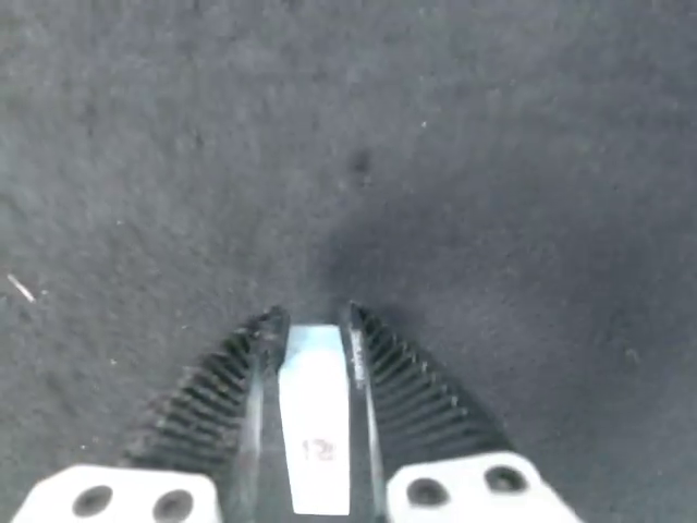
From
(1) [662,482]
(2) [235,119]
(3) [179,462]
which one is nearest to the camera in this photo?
(3) [179,462]

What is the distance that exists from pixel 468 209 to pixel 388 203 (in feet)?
0.071

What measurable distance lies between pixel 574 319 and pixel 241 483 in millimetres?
106

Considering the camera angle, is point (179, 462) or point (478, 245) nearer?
point (179, 462)

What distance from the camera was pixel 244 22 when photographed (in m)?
0.112

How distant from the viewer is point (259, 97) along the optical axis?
0.388 feet

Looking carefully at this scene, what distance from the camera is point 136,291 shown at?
137 mm

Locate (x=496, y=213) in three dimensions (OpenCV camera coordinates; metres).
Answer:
(0.041, -0.011, 0.132)

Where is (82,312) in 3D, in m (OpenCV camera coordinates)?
(-0.073, 0.016, 0.139)

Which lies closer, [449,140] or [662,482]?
[449,140]

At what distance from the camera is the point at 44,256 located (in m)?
0.132

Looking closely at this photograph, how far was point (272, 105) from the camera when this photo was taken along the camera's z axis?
0.119 m

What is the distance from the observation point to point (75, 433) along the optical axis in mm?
155

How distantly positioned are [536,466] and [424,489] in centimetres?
11.0

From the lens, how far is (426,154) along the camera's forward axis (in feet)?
0.410

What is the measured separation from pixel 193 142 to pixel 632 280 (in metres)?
0.125

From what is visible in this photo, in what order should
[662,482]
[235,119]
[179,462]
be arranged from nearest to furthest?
1. [179,462]
2. [235,119]
3. [662,482]

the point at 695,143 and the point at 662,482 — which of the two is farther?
the point at 662,482

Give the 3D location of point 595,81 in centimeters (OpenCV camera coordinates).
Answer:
(6.1, -4.1, 11.9)

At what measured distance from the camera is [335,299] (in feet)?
0.459

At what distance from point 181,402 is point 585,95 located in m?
0.114

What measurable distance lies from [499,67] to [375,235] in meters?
0.051

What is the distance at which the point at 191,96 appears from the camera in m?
0.118
